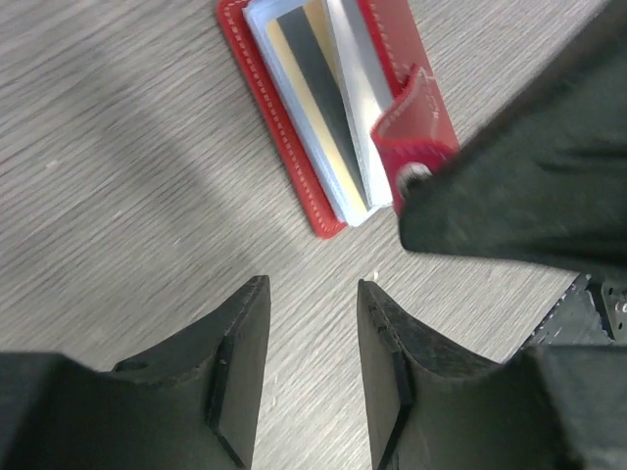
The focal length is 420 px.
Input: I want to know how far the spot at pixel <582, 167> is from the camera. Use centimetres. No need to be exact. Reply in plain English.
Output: The spot at pixel <582, 167> appears at a camera distance of 8 centimetres.
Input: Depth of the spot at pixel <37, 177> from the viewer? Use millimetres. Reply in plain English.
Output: In this image, the depth of the spot at pixel <37, 177> is roughly 140 millimetres.
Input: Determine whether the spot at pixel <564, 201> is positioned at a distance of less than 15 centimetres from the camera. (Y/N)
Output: Y.
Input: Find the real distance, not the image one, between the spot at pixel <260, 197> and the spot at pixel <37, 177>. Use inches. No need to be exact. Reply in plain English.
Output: The estimated distance from the spot at pixel <37, 177> to the spot at pixel <260, 197> is 3 inches.
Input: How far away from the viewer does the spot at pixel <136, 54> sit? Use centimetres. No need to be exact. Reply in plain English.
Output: The distance between the lens and the spot at pixel <136, 54> is 15 centimetres.
